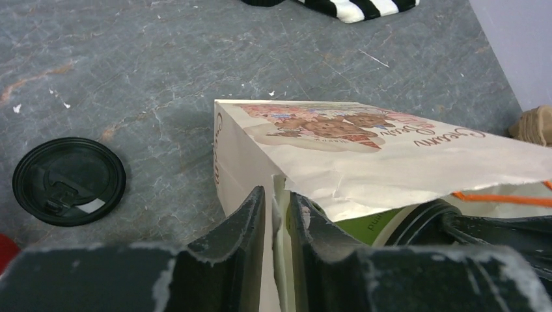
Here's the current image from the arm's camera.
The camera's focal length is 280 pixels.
Is it the spot at pixel (77,198) or the cream paper bag at (364,162) that's closer to the camera?
A: the cream paper bag at (364,162)
B: the spot at pixel (77,198)
Answer:
A
Check which of the spot at pixel (301,99) and the spot at pixel (28,221) is farther from the camera.
A: the spot at pixel (301,99)
B: the spot at pixel (28,221)
Answer:
A
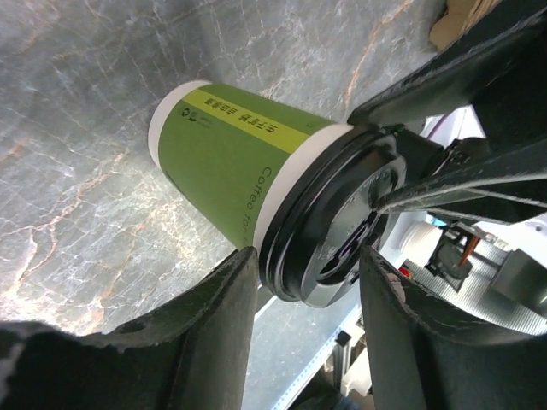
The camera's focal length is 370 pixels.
Is it the spot at pixel (161,198) or the black-lidded green paper cup at (225,162) that's closer to the camera?
A: the spot at pixel (161,198)
B: the black-lidded green paper cup at (225,162)
Answer:
B
Check which of the spot at pixel (334,73) and the spot at pixel (369,305) is farther from the camera.
A: the spot at pixel (369,305)
B: the spot at pixel (334,73)
Answer:
B
